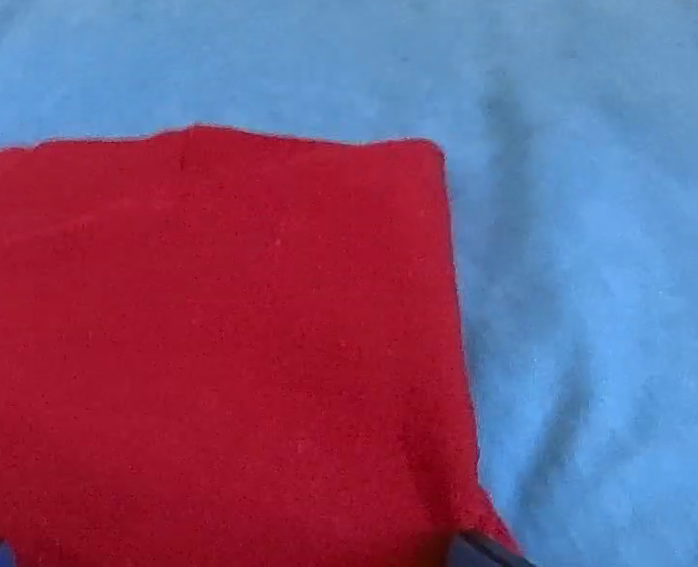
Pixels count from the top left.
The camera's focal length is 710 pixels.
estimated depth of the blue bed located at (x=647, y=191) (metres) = 0.21
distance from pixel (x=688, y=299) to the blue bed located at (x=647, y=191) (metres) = 0.05
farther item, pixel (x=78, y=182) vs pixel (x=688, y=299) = pixel (x=78, y=182)
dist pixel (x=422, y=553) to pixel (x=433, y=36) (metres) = 0.24
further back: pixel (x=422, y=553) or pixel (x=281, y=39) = pixel (x=281, y=39)
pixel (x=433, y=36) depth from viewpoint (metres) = 0.30
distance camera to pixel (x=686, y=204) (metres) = 0.20
